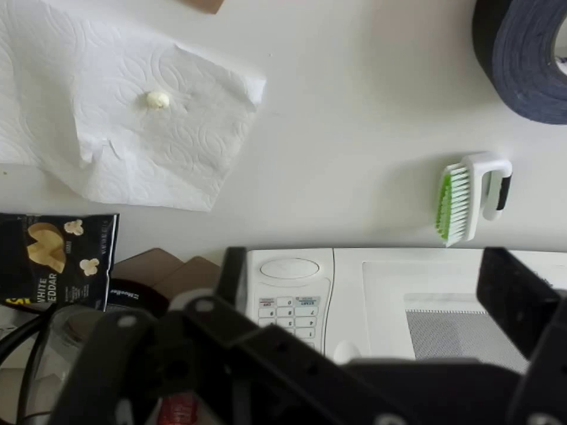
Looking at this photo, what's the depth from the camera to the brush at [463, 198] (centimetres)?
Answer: The camera is 41.6 centimetres from the brush at [463, 198].
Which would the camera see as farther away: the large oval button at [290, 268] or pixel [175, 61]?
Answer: the large oval button at [290, 268]
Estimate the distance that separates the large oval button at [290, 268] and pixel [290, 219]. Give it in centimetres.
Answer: Just about 5.4 centimetres.
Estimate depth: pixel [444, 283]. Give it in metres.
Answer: It's about 0.471 metres away.
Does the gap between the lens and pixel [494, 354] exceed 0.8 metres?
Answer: No.
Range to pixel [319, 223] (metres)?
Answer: It's 0.483 metres away.
